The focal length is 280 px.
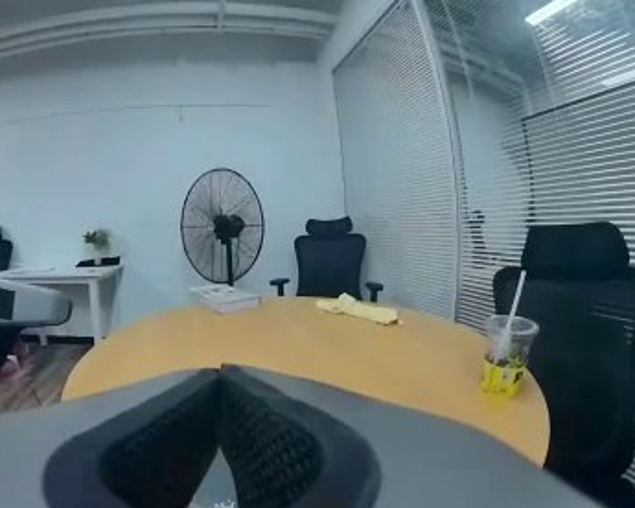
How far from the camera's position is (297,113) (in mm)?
2364

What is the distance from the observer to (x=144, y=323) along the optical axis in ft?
2.366

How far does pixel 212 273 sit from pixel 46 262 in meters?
1.533

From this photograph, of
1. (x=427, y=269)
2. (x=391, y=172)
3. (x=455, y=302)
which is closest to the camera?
(x=455, y=302)

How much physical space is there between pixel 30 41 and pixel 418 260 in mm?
3275

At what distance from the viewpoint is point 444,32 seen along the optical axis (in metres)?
1.218

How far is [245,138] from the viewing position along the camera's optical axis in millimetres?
2215

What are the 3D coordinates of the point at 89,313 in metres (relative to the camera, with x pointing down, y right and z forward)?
(0.568, -1.866, 1.803)

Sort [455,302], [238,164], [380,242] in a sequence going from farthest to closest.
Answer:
1. [238,164]
2. [380,242]
3. [455,302]

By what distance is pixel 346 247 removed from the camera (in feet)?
6.668

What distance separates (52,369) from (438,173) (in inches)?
109.30

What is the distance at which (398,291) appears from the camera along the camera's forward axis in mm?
1805

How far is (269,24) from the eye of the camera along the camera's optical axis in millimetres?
1875

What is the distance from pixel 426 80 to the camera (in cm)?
138.8

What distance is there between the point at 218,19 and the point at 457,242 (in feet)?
7.388

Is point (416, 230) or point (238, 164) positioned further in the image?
point (238, 164)

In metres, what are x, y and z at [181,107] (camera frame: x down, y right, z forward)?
(-1.275, -1.106, 1.986)

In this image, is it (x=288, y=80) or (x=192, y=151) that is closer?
(x=192, y=151)

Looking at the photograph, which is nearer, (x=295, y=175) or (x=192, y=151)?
(x=192, y=151)

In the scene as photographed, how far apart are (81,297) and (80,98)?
71.34 inches

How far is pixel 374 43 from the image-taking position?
167.7 centimetres

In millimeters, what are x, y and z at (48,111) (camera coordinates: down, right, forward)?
(-1268, -2266, 1477)

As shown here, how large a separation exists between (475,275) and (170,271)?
2070 mm
